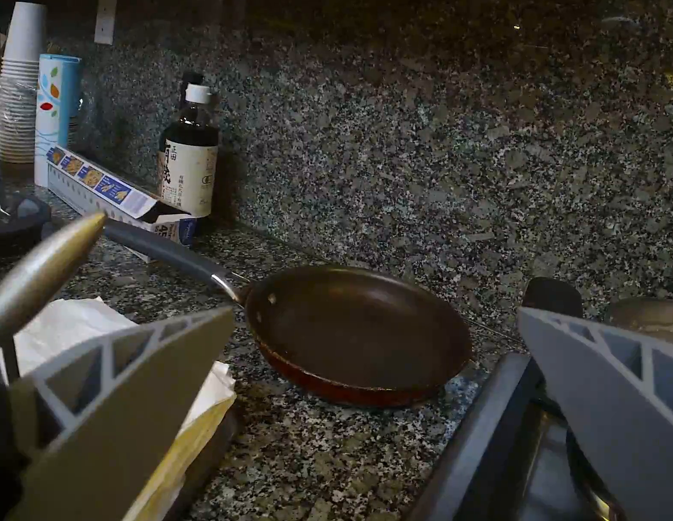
depth reading for the blue-and-white foil box located at [114, 199]: 504 millimeters
depth reading for pixel [571, 494]: 247 millimeters
depth reading for pixel [126, 19]: 723 millimeters
pixel [186, 51] distance from lens: 652 millimeters
